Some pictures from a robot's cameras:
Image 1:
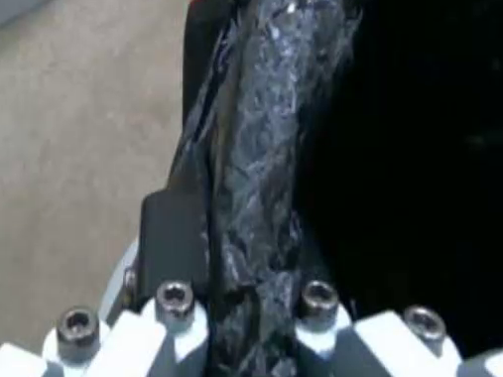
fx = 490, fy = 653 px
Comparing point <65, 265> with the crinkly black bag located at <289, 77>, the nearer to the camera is the crinkly black bag located at <289, 77>.
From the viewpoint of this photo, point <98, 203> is 53 cm away.
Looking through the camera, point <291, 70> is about 11 cm away.
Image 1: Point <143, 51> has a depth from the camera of 67 cm.
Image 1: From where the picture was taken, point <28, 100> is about 56 cm away.
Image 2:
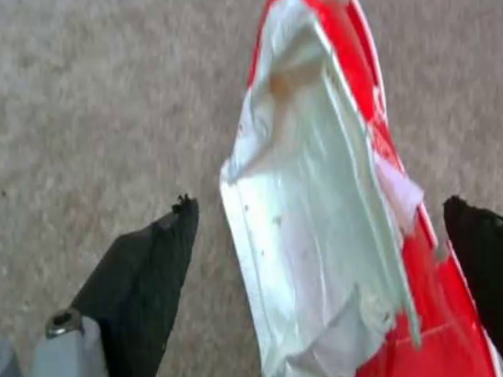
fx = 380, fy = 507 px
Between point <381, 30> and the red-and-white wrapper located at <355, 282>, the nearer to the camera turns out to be the red-and-white wrapper located at <355, 282>.
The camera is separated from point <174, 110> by 19 cm.
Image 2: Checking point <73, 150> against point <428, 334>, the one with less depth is point <428, 334>.
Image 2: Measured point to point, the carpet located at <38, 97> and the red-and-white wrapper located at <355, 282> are 15 cm apart.
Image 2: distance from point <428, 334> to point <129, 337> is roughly 10 cm
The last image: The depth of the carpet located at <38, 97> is 18 cm.
